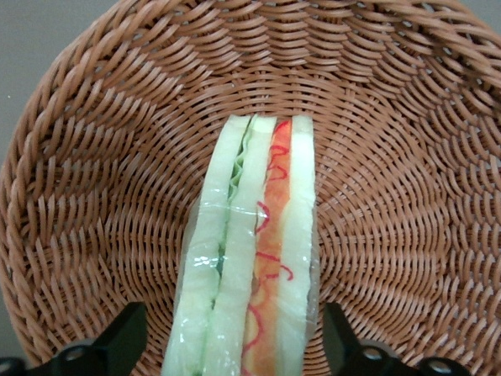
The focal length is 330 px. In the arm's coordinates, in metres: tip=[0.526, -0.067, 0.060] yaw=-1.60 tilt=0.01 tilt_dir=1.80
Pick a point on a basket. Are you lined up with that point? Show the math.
Basket: at (92, 168)
Where the gripper would land: (237, 310)
Error right in the picture ≈ -0.085 m
Error up in the picture ≈ 0.071 m
Picture right, in the arm's axes = (cos(yaw), sin(yaw)) = (cos(-1.60), sin(-1.60)) = (-0.029, -1.000)
Picture up, in the arm's axes = (-sin(yaw), cos(yaw)) = (1.000, -0.029)
Move = error right * picture right + error up * picture up = -0.085 * (-0.029, -1.000) + 0.071 * (1.000, -0.029) = (0.073, 0.083) m
New position = tip + move = (0.526, -0.067) + (0.073, 0.083) = (0.599, 0.016) m
Distance to move = sqrt(0.073^2 + 0.083^2) = 0.111 m
Lined up (within 0.02 m)? 0.111 >= 0.02, so no
